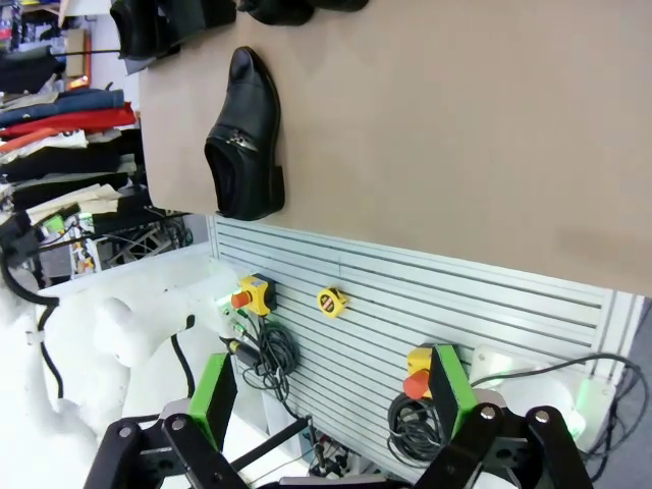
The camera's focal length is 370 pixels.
What's the length of the vector from the surface at <172, 71> to the surface at <616, 276>? Answer in a sentence.
Answer:
The distance from the surface at <172, 71> to the surface at <616, 276> is 89.2 cm.
checking depth order, the surface at <616, 276> or the surface at <263, 467> nearer the camera? Answer in a sentence.
Answer:
In the depth comparison of the surface at <616, 276> and the surface at <263, 467>, the closer one is the surface at <616, 276>.
What's the straight distance from the surface at <583, 240> over to the surface at <423, 23>? Answer in a sentence.
Answer:
The surface at <423, 23> lies at a distance from the surface at <583, 240> of about 27.7 cm.
